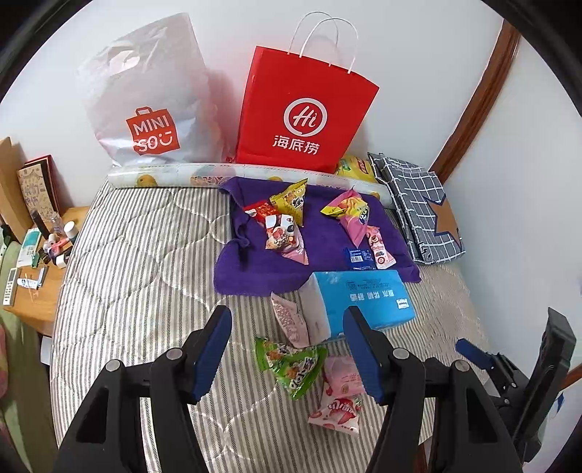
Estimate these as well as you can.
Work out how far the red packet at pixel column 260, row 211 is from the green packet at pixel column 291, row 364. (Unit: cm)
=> 24cm
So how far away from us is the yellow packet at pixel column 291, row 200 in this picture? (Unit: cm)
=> 35cm
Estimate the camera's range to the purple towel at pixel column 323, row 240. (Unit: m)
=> 0.40m
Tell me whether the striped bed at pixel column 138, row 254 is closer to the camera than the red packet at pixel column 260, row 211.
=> yes
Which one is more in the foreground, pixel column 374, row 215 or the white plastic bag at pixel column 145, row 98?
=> the white plastic bag at pixel column 145, row 98
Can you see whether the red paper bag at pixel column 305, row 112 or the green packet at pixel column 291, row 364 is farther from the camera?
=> the red paper bag
